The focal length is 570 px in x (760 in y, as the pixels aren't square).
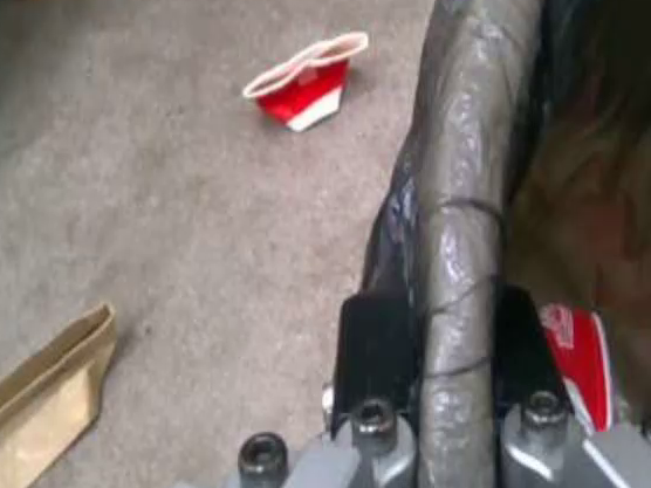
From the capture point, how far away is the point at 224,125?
2.494 ft

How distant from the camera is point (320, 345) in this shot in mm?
574

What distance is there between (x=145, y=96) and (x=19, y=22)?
0.256 metres

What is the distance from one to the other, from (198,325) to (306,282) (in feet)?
0.375

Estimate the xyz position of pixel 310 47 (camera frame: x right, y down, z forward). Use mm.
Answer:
(-17, -190, 751)

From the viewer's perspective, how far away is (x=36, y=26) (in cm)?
89.6

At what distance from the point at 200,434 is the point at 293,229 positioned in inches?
7.85

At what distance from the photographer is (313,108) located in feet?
2.464

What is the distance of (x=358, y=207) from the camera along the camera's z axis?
66.2 cm

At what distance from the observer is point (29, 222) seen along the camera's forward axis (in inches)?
27.24

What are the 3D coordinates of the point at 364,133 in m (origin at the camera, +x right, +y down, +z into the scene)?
(0.050, -0.102, 0.720)

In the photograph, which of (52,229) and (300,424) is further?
(52,229)

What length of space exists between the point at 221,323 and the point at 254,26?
408 millimetres

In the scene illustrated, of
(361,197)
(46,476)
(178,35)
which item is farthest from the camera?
(178,35)

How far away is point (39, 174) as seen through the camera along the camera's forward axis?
731mm

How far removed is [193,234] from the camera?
0.663 m

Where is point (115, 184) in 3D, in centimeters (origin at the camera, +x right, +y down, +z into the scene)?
(-25.2, -5.3, 71.8)

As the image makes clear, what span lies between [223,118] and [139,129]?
0.107 metres

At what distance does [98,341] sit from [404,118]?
0.403 m

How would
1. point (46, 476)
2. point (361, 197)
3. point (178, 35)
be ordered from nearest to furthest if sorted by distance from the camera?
point (46, 476)
point (361, 197)
point (178, 35)

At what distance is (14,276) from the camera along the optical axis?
2.142 ft

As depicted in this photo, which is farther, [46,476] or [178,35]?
[178,35]

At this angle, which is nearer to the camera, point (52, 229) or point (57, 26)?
point (52, 229)
